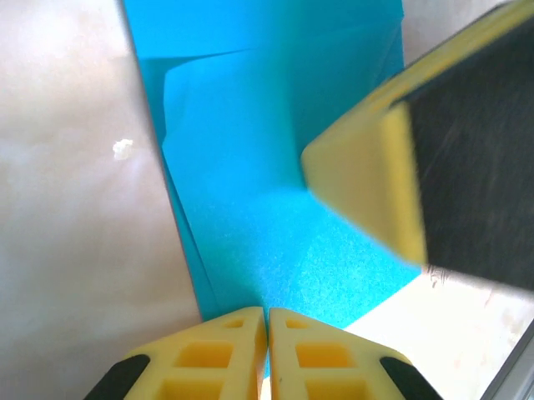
**Fingertips: closer than 0.1 metres to the small white crumb located at (123, 148)?**
yes

